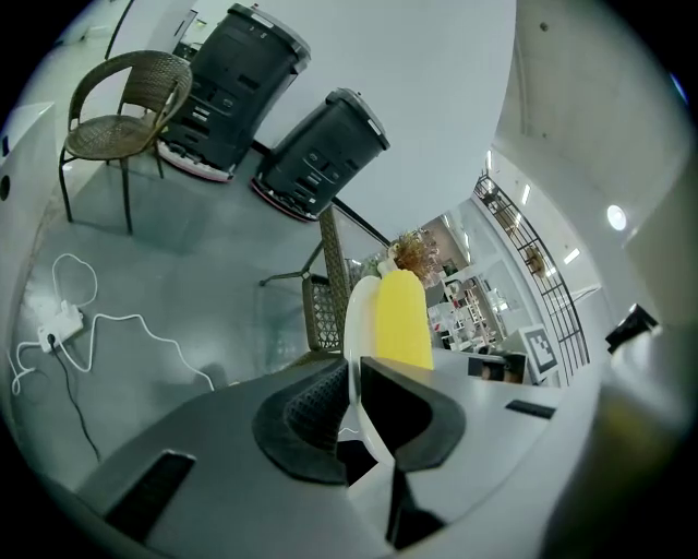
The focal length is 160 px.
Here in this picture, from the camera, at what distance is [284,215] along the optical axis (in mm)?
1334

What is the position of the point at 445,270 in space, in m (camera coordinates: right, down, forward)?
(3.150, -0.306, 5.065)

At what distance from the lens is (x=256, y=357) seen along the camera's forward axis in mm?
724

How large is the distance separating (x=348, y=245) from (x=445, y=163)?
100.01 inches

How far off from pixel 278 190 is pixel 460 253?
5.73 metres

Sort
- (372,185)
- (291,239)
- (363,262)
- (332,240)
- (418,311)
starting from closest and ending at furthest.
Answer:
(418,311), (332,240), (363,262), (291,239), (372,185)

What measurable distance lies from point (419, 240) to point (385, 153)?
1.84m

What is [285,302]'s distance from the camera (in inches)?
39.60

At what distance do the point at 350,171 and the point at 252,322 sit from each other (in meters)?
1.29

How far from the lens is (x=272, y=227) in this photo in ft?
3.85

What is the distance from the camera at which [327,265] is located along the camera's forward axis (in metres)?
0.51

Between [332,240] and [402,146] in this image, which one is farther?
[402,146]

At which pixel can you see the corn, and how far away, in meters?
(404, 320), 0.125 meters

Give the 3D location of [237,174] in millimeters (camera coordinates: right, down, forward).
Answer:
(-936, -867, 1061)

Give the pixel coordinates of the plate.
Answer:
[359, 318]

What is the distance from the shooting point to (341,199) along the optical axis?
7.371ft

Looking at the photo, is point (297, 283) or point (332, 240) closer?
point (332, 240)

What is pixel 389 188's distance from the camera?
7.360 ft

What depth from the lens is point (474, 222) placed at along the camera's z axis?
4.22 metres
